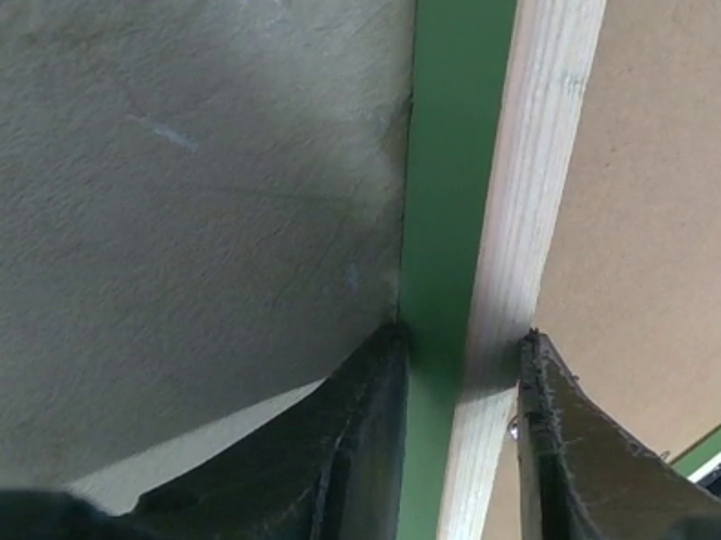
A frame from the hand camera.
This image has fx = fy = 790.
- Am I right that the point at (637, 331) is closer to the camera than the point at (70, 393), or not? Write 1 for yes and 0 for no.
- 0
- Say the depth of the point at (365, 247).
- 12.9 cm.
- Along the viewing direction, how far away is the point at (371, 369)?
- 12.1 cm.
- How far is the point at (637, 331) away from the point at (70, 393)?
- 14.6 cm.
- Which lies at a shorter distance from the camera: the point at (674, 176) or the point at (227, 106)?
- The point at (227, 106).
